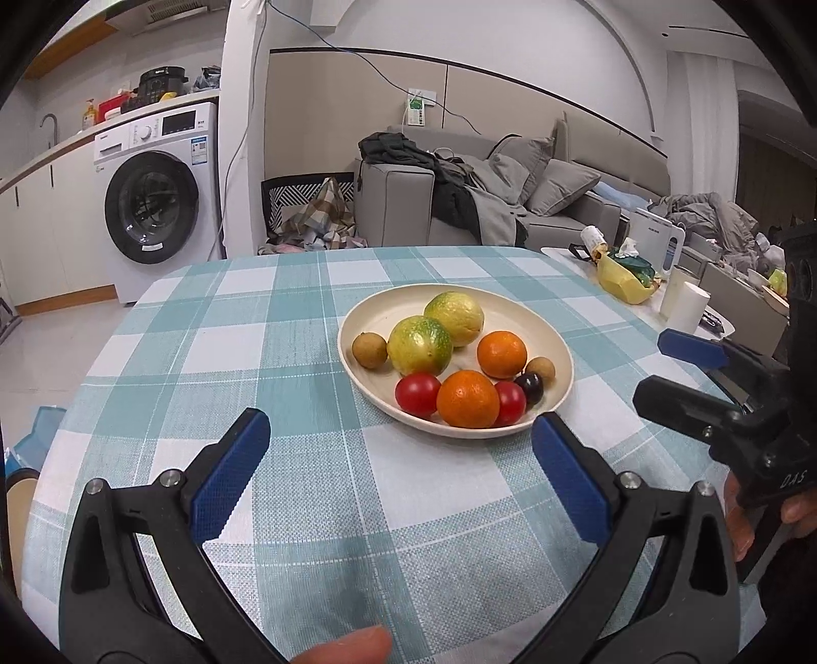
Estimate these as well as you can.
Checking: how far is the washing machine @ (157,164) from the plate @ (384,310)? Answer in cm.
~128.4 cm
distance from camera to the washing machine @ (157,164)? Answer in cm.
~87.4 cm
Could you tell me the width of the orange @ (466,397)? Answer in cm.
~3.9 cm
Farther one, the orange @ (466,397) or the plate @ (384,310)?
the plate
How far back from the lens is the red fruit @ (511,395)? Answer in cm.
~20.5 cm
